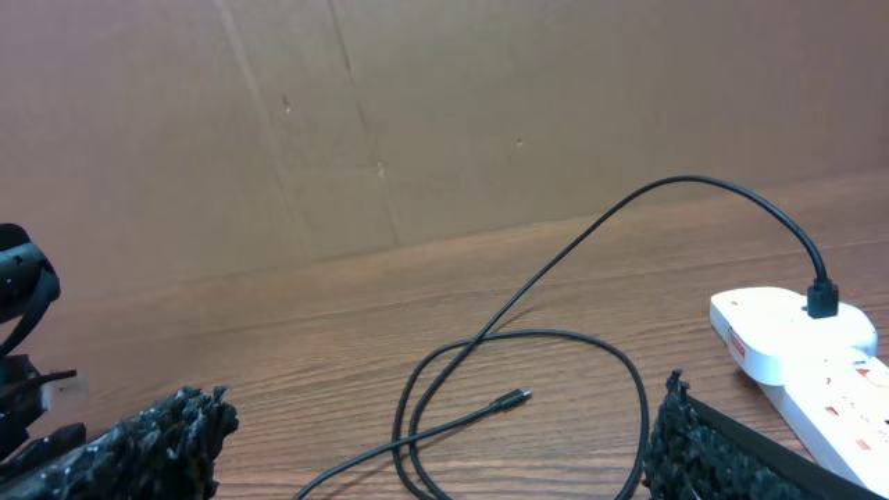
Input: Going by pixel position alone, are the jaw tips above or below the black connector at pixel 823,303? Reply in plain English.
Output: The jaw tips appear below the black connector at pixel 823,303 in the photo.
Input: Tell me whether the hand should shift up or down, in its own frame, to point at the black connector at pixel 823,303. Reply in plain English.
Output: It's down.
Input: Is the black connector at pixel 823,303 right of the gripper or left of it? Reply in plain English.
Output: I'm going with right.
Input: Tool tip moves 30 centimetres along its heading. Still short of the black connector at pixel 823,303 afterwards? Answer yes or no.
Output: no
